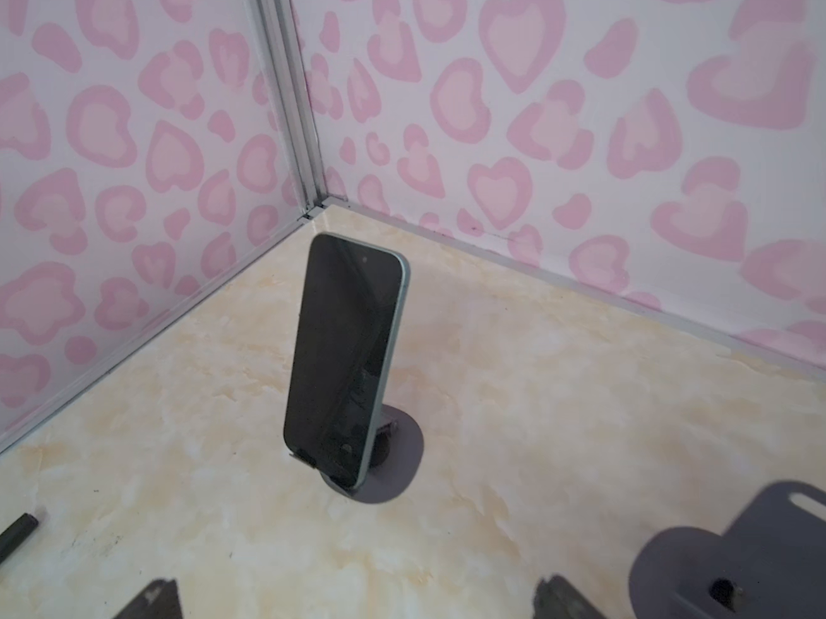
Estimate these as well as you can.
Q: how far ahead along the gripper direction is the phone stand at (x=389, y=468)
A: Around 0.200 m.
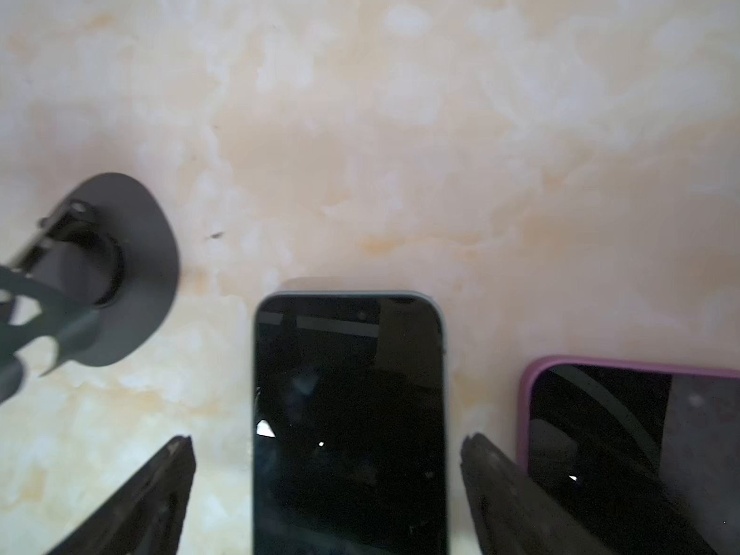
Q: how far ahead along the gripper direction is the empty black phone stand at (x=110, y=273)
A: Around 0.066 m.
